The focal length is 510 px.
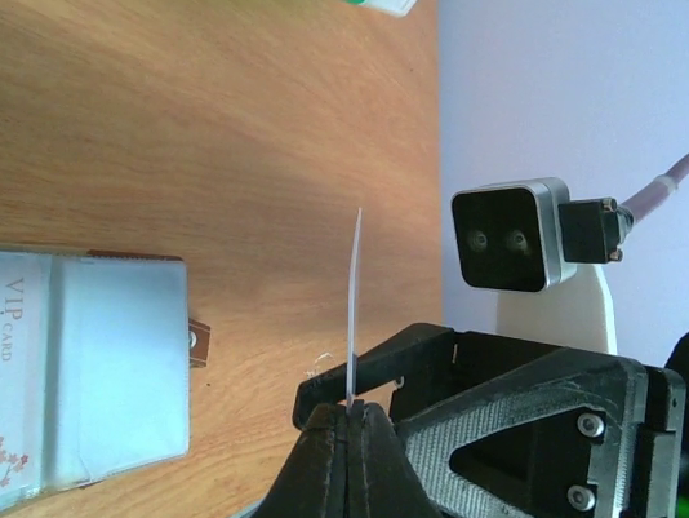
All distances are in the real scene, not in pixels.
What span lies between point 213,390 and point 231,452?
4.5 cm

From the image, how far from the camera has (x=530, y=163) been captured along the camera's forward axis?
74.1 cm

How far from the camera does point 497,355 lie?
19.0 centimetres

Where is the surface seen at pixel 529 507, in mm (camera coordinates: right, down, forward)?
(56, 75, 152)

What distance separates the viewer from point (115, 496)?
23.8cm

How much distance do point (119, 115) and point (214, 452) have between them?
19.6 centimetres

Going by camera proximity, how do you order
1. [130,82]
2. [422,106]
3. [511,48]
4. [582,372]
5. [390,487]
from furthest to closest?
[511,48], [422,106], [130,82], [582,372], [390,487]

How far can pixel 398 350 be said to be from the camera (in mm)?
181

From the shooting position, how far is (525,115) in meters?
0.748

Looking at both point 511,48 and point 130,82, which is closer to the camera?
point 130,82

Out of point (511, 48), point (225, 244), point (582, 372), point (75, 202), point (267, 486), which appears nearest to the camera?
point (582, 372)

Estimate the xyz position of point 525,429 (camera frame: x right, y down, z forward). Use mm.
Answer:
(58, 54, 161)

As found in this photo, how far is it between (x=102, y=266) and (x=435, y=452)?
16.6 centimetres

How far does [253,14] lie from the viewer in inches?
13.62

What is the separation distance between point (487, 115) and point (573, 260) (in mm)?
642

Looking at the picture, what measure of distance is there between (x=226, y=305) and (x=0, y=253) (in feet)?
0.466

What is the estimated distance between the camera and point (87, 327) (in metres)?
0.214

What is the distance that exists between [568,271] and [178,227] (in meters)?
0.199

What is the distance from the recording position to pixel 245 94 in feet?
1.103

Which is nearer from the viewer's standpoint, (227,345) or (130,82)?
(130,82)

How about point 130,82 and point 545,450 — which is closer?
point 545,450

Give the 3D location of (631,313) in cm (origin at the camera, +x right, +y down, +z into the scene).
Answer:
(38.8, 7.3, 67.9)

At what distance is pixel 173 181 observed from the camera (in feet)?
0.907
